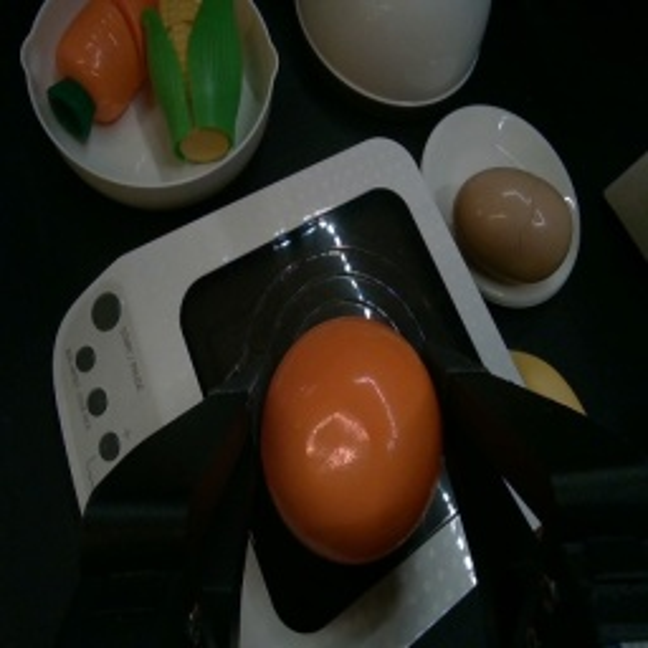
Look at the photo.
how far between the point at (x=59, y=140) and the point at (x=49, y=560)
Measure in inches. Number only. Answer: 5.9
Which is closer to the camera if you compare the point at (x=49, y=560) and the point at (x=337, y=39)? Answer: point at (x=49, y=560)
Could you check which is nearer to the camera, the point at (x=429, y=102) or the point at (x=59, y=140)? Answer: point at (x=59, y=140)
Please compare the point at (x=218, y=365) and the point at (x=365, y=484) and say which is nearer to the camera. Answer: point at (x=365, y=484)
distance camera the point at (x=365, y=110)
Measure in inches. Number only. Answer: 10.2
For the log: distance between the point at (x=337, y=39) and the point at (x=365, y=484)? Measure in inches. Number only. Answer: 8.6
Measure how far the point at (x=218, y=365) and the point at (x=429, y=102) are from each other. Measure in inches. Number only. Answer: 7.3
